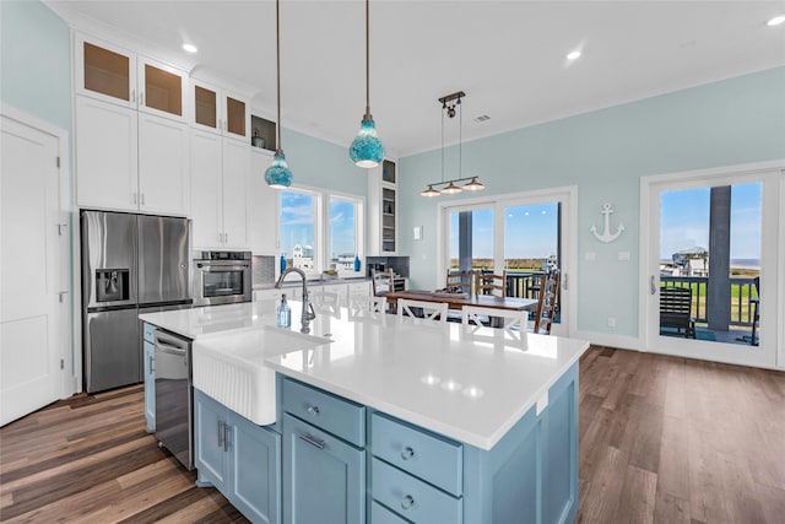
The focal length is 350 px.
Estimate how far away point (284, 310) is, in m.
2.033
